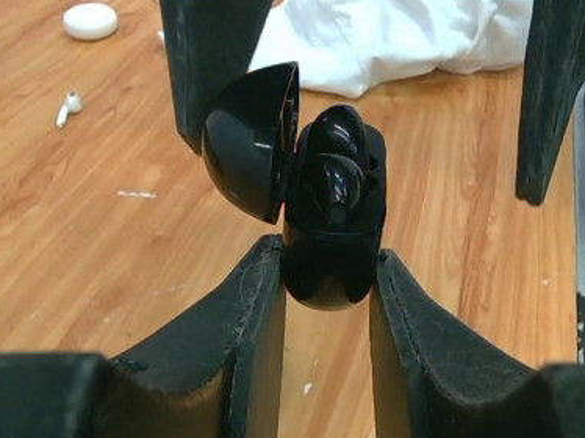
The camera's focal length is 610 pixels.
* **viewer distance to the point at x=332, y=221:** 0.11 meters
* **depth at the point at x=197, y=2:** 0.13 meters
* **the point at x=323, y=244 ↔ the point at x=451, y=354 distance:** 0.04 meters
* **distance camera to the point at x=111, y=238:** 0.40 meters
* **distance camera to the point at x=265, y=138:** 0.11 meters
